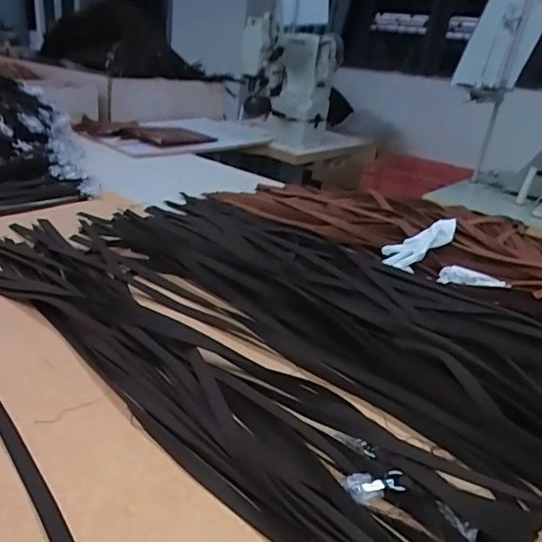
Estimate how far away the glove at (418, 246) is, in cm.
89.3
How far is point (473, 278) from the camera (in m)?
0.814
